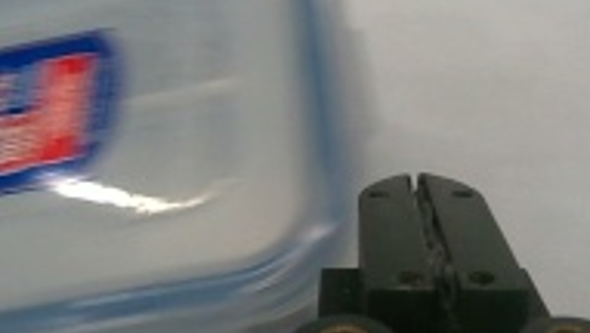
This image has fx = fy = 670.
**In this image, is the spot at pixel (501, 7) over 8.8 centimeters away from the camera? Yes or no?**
yes

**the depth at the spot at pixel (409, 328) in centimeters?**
7.7 centimeters

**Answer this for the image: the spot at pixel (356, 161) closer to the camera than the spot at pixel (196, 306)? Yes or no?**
no

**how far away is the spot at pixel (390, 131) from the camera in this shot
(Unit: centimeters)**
17.7 centimeters

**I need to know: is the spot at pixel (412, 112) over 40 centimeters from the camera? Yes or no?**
no

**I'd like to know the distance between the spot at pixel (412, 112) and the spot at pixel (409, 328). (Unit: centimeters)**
10.9 centimeters

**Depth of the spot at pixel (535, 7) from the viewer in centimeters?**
18.9 centimeters

